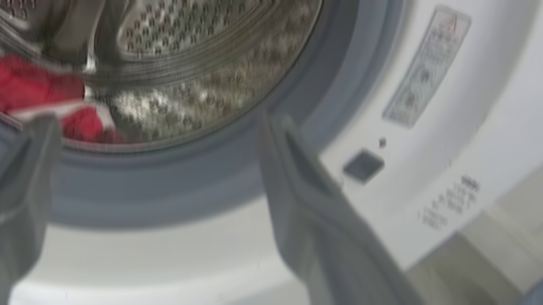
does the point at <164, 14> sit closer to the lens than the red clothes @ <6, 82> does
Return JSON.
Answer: {"result": false}
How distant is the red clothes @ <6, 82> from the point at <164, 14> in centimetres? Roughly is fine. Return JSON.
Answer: {"result_cm": 33}
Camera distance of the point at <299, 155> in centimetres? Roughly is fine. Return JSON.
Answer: {"result_cm": 10}
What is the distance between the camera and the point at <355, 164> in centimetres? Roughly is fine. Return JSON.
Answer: {"result_cm": 39}
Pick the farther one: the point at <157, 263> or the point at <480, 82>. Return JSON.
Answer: {"result": "point at <157, 263>"}
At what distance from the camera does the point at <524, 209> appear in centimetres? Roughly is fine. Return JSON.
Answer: {"result_cm": 190}
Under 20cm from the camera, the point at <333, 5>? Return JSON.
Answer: {"result": false}
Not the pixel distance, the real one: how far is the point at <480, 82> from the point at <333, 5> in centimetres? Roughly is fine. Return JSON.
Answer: {"result_cm": 11}
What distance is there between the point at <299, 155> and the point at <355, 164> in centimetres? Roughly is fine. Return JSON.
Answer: {"result_cm": 30}
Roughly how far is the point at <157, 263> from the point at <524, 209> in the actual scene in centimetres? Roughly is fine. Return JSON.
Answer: {"result_cm": 175}
